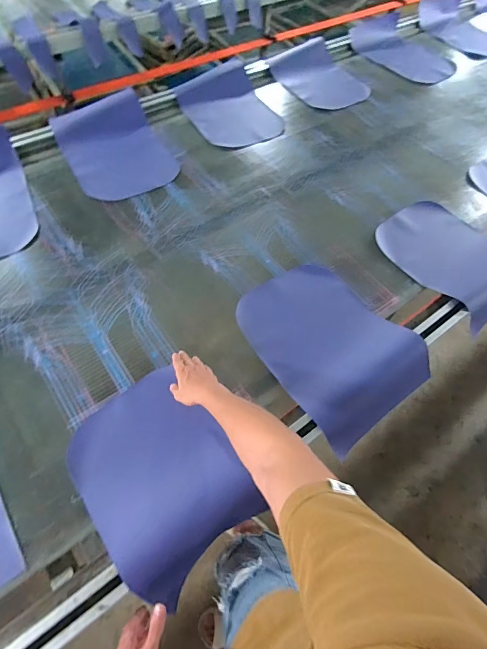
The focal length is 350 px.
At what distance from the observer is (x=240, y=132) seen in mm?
1396

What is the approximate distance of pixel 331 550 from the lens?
0.253 metres

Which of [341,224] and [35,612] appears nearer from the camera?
[35,612]

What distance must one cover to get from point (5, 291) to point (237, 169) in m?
0.816

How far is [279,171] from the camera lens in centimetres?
124.7

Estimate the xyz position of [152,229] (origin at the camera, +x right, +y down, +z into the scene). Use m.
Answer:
(-0.276, -0.289, 1.067)

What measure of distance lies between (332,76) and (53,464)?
1.869 meters

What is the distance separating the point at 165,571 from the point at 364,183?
4.207 feet

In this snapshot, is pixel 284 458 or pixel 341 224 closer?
pixel 284 458

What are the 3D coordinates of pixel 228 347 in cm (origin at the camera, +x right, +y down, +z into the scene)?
(-3.8, 6.0, 89.3)

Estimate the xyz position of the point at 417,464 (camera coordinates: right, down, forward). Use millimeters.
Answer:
(774, 624, 1564)

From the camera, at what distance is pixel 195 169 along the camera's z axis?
121.9 cm

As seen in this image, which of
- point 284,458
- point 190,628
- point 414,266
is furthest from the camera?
point 190,628

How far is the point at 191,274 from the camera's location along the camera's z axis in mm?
988

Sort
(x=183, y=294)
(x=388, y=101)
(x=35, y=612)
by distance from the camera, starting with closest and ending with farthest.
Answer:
(x=35, y=612) < (x=183, y=294) < (x=388, y=101)

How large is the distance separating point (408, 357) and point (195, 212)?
753 millimetres

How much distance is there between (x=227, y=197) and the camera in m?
1.153

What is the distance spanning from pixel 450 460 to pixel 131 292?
4.967 ft

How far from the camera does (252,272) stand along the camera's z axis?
39.49 inches

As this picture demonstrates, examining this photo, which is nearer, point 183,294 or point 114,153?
point 183,294

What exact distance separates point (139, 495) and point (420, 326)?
2.575ft

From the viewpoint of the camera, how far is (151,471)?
0.691 metres

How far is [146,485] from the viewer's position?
0.677 meters
